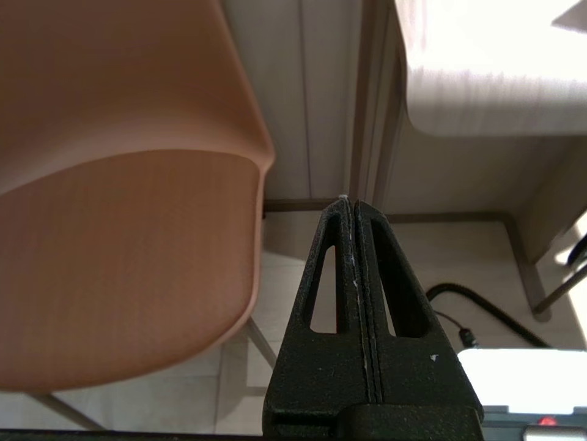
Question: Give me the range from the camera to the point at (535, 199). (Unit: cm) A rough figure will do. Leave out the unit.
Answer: 104

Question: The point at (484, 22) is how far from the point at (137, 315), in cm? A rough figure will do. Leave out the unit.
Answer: 51

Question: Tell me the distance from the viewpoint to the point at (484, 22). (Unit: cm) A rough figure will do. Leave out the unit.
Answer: 32

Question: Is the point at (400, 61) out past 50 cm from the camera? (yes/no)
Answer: No

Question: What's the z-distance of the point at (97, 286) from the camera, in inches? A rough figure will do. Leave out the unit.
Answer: 22

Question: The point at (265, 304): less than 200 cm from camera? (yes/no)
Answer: Yes

